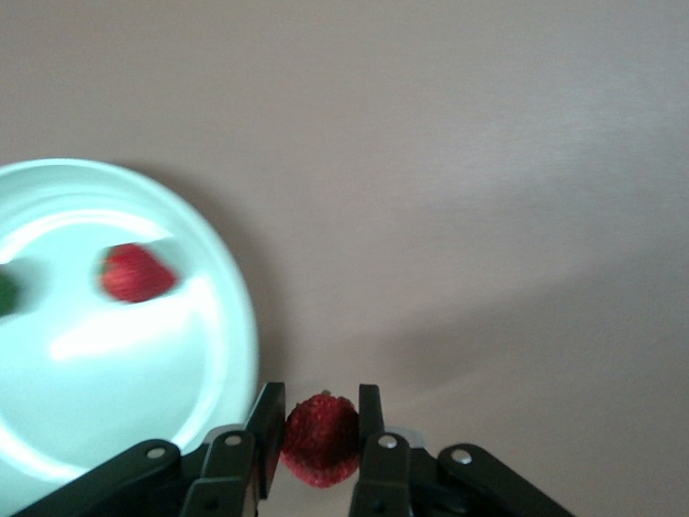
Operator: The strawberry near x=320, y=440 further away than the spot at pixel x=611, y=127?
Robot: No.
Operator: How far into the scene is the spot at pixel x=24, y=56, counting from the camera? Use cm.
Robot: The spot at pixel x=24, y=56 sits about 24.2 centimetres away.
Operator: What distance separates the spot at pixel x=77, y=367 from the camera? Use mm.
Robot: The depth is 235 millimetres.
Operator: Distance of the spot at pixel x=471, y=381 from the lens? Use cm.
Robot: Maybe 22.9 centimetres.
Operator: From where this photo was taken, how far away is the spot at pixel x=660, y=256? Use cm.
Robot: Maybe 22.6 centimetres.
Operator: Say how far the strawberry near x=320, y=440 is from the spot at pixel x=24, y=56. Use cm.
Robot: Around 26.4 centimetres.
